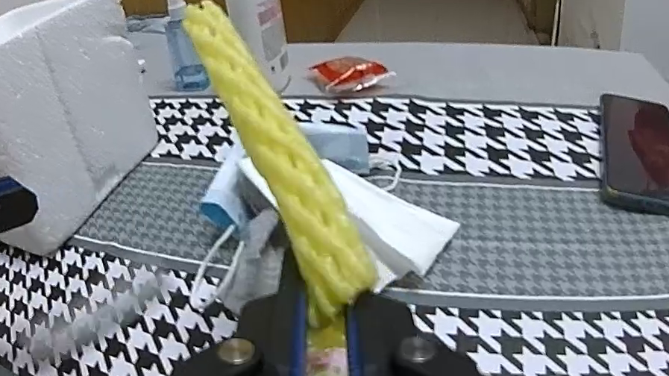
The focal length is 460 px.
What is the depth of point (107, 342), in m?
0.237
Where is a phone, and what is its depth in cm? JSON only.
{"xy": [644, 172], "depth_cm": 28.9}
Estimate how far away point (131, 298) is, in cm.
26.8
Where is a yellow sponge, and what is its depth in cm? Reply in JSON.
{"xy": [333, 257], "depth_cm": 9.6}
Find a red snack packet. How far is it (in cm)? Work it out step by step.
Position in the image: (341, 75)
Edge pixels: (314, 77), (387, 70)
Size in the image = √((387 - 314)² + (77 - 70)²) = 73 px
Real size ≈ 7.8 cm
Distance = focal length · real size / size in the image = 460 · 7.8 / 73 = 49.2 cm
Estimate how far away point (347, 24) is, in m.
3.037
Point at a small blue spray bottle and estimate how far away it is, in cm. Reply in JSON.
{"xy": [188, 69], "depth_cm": 52.9}
